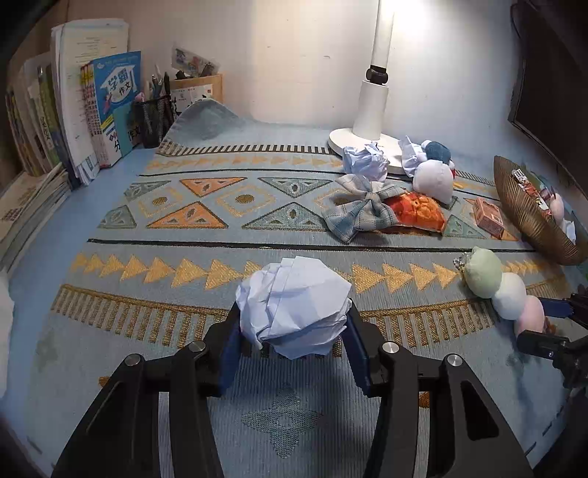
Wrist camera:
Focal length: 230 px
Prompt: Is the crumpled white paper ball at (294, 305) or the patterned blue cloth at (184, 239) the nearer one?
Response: The crumpled white paper ball is nearer the lens.

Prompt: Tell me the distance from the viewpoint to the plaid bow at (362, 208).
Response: That's 184 mm.

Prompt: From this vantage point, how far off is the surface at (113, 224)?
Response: I'd say 189 mm.

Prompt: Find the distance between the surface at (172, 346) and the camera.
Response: It's about 116 mm away.

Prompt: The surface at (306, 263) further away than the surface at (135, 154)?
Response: no

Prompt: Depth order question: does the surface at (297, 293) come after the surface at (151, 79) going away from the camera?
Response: no

